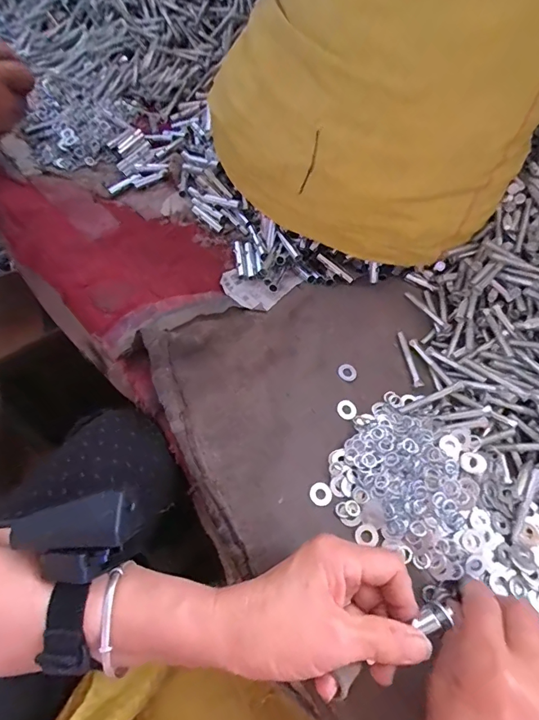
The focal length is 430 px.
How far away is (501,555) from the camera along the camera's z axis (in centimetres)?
31.5

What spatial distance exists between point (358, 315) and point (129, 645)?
1.046ft

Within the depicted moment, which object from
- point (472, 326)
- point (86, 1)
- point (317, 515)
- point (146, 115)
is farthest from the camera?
point (86, 1)

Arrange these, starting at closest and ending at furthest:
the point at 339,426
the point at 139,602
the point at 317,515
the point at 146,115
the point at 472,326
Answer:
the point at 139,602, the point at 317,515, the point at 339,426, the point at 472,326, the point at 146,115

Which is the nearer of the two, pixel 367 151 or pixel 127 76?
pixel 367 151

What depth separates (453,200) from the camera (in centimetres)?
38.4

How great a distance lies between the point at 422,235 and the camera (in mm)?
392

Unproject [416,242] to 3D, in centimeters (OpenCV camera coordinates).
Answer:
(13.5, -10.8, 39.7)

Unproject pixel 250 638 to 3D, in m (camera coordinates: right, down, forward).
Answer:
(-0.010, 0.146, 0.227)

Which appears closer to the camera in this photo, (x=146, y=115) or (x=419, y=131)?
(x=419, y=131)

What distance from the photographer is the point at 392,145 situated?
14.00 inches

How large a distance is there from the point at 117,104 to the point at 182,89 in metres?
0.09

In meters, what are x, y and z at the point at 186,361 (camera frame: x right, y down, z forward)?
(-0.070, 0.001, 0.363)

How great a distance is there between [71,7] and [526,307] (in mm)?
801

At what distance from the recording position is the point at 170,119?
59.5cm

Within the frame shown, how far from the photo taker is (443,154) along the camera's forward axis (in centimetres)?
35.5

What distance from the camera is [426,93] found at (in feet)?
1.09

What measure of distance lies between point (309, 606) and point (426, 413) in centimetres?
19.5

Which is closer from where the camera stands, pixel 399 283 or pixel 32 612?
pixel 32 612

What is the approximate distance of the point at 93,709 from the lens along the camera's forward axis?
0.33 meters

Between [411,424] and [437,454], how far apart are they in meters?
0.03

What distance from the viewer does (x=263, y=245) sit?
46.2cm

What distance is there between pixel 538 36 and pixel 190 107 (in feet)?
1.41
